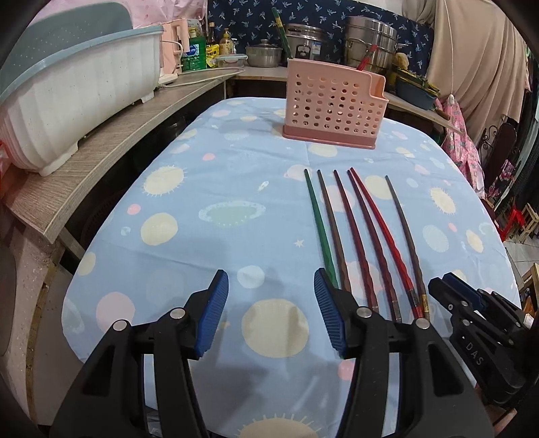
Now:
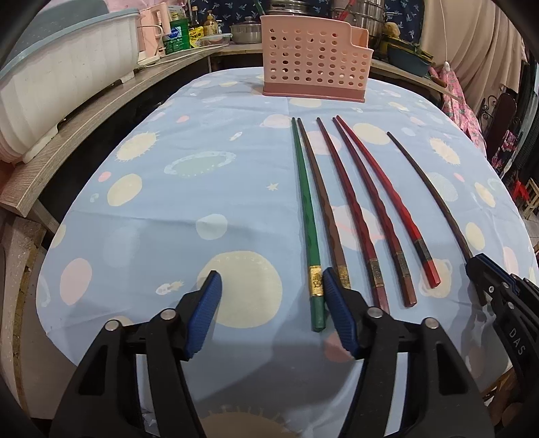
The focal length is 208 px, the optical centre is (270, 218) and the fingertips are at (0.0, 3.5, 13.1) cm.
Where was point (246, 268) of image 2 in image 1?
[279, 312]
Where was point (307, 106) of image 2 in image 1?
[325, 155]
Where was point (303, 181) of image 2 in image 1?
[323, 239]
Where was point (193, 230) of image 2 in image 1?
[234, 278]
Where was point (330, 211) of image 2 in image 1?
[345, 267]
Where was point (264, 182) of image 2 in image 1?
[292, 238]
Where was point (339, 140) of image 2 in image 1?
[353, 196]
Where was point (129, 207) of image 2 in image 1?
[167, 249]
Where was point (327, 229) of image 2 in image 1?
[342, 282]
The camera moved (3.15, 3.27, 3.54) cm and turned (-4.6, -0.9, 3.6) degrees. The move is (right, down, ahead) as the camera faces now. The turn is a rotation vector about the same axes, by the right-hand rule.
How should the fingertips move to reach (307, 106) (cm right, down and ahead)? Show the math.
In image 1: (325, 155)
Lens distortion: too large to triangulate
Estimated depth ≈ 27.2 cm
Right of the camera ≈ 5.6 cm
Down from the camera ≈ -16.6 cm
Offset = (right, down, depth) − fingertips = (5.6, -16.6, 27.2) − (0.0, 3.5, 13.1) = (5.6, -20.1, 14.1) cm
Would the fingertips close on that exact spot? no
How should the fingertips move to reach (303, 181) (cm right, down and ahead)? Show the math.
In image 1: (323, 239)
Lens distortion: small
With the camera's turn undone = (323, 239) rotated by (4.6, 0.9, -3.6) degrees = (327, 219)
Parallax in y = 219 − 181 = 38 px
Pixels from centre = 219 − 218 = 1 px
Depth = (focal length × move down − pixels from centre × move ahead) ÷ parallax = (208 × 3.27 − 1 × 3.54) ÷ 38 = (680.16 − 3.54) ÷ 38 = 676.62 ÷ 38 = 17.8 cm
Right of the camera = (x − centre x) × depth ÷ focal length = (303 − 270) × 17.8 ÷ 208 = 2.8 cm
Down from the camera = (y − centre y) × depth ÷ focal length = (181 − 218) × 17.8 ÷ 208 = -3.2 cm
Offset = (right, down, depth) − fingertips = (2.8, -3.2, 17.8) − (0.0, 3.5, 13.1) = (2.8, -6.7, 4.7) cm
Would the fingertips close on that exact spot? no
